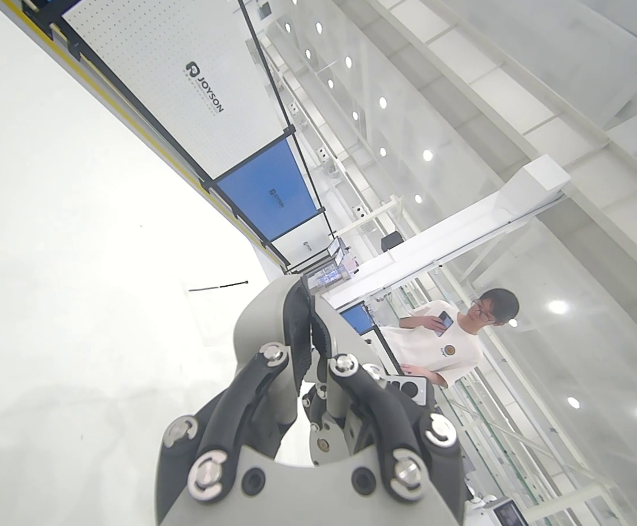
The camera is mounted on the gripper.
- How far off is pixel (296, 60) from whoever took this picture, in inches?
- I'd say 233.9 in.
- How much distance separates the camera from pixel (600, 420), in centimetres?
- Depth: 330.9 cm.
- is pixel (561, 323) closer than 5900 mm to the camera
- Yes
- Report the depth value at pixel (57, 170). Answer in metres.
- Roughly 0.218 m.
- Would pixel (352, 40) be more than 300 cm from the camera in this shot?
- Yes
